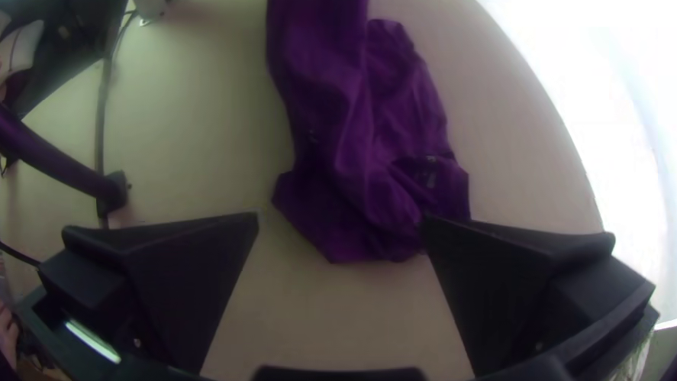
Q: Of the point at (440, 235) and the shirt at pixel (349, 130), which one is farther from the camera?
A: shirt at pixel (349, 130)
Q: Of the point at (298, 46) and the point at (408, 141), which one is farther from the camera?
A: point at (408, 141)
Q: Of the point at (312, 234) and the point at (436, 157), which one is farther from the camera?
A: point at (436, 157)
Q: Of the point at (382, 24) and the point at (339, 245), which one is farther from the camera?
A: point at (382, 24)
Q: If you stretched a string from the point at (312, 234) straight to the shirt at pixel (349, 130), how long would it be (m)? Leave out the unit.
A: 0.094
Q: I want to know how far the point at (408, 141) is from the point at (440, 235). (Unit: m) Leave out the unit.
A: 0.201
Q: Measure how far the point at (382, 24) and the point at (339, 245) are from each other. (Unit: m) Leave out the unit.
A: 0.276
